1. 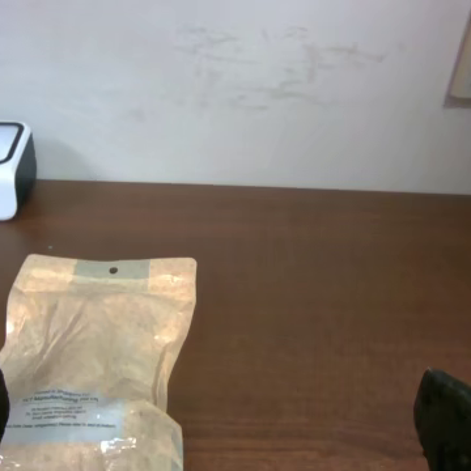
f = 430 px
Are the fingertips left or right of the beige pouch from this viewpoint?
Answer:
right
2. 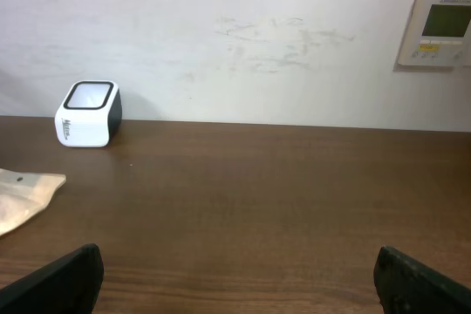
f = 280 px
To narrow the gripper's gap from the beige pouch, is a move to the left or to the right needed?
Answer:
left
